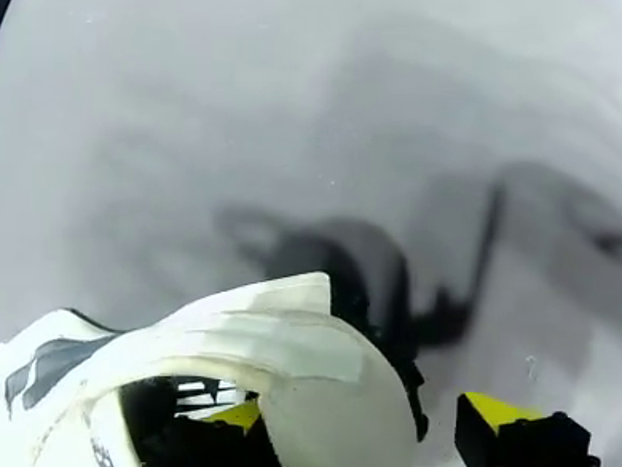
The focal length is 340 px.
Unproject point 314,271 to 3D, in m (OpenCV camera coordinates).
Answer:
(0.002, 0.018, 0.160)

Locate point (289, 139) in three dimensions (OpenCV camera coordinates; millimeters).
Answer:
(-12, -47, 165)

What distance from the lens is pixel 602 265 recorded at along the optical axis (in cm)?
15.7

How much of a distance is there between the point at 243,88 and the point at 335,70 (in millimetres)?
50

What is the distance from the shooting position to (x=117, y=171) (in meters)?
0.167

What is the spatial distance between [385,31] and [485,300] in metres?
0.164

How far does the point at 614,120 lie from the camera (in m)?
0.165

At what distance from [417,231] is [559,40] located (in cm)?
19.3

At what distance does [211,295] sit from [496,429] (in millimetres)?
136

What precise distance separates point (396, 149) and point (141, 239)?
0.140 m

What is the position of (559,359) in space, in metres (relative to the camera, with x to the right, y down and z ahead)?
(0.148, 0.074, 0.153)

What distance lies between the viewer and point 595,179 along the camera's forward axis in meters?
0.162

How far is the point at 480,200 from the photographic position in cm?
16.2

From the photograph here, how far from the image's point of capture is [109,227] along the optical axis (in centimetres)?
16.5

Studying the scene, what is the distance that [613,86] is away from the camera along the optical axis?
16.7cm

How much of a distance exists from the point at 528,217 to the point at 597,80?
0.472 feet

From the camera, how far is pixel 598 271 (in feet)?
0.515

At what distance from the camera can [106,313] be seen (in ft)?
0.529
